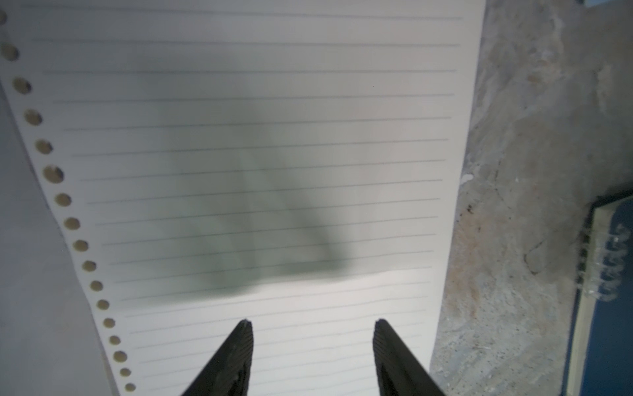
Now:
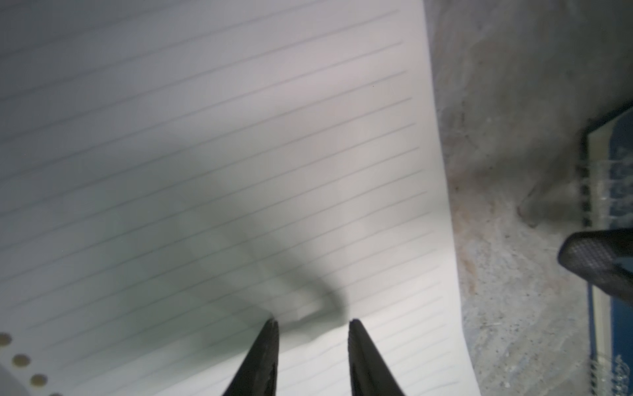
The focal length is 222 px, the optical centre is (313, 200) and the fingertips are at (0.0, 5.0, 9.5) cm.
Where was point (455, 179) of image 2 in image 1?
[479, 221]
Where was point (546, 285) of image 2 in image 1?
[534, 325]
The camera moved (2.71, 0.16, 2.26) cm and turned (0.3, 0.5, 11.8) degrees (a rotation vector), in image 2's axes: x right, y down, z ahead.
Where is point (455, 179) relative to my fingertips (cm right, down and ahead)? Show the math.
Same point in image 1: (479, 221)
Lens distortion: small
Without the rotation = (479, 221) rotated by (-0.3, -0.5, -11.8) degrees = (477, 188)
Parallax in x = 477 - 455 = 22 px
Pixels from centre = 477 - 313 = 164 px
Depth = (focal length × move right - pixels from centre × move ahead) / parallax = (222 × 2.71 - 164 × 2.26) / 22 = (601.62 - 370.64) / 22 = 230.98 / 22 = 10.5 cm
Right of the camera = (x - centre x) × depth / focal length = (455 - 313) × 10.5 / 222 = 6.7 cm
Down from the camera = (y - centre y) × depth / focal length = (179 - 200) × 10.5 / 222 = -1.0 cm
Offset = (right, down, depth) - fingertips = (6.7, -1.0, 10.5) - (0.0, 5.0, 9.5) = (6.7, -6.0, 1.0) cm
Between the fingers? no
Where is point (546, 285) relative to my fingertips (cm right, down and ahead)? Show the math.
Same point in image 1: (534, 325)
Lens distortion: small
Without the rotation = (534, 325) rotated by (-0.3, -0.5, -11.8) degrees = (551, 278)
Parallax in y = 278 - 285 = -7 px, too small to triangulate
Depth ≈ 13.0 cm
Right of the camera ≈ 13.7 cm
Down from the camera ≈ 4.7 cm
Offset = (right, down, depth) - fingertips = (13.7, 4.7, 13.0) - (0.0, 5.0, 9.5) = (13.7, -0.3, 3.5) cm
Between the fingers? no
